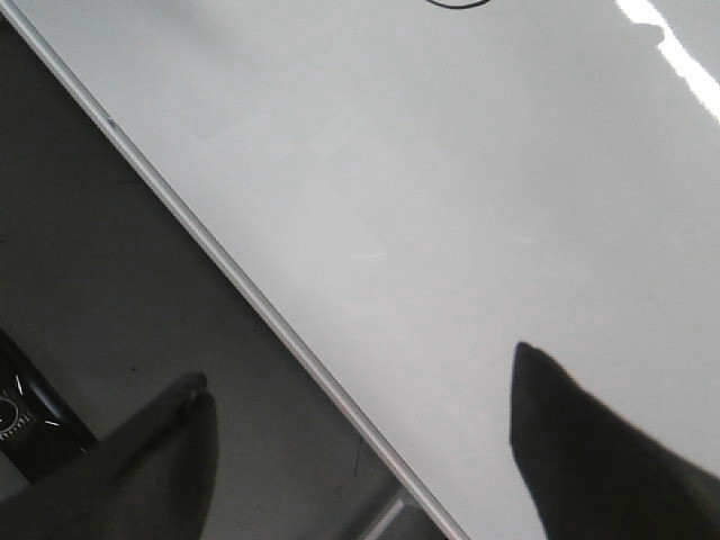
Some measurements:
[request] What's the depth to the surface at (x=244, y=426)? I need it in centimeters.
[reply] It's about 111.5cm away.
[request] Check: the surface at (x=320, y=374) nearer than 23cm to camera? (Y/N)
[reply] N
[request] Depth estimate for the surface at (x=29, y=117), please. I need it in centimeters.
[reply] It's 112.9cm away.
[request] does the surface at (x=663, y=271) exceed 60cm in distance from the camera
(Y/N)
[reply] N
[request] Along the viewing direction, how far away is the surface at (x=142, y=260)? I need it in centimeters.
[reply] Close to 113.1cm.
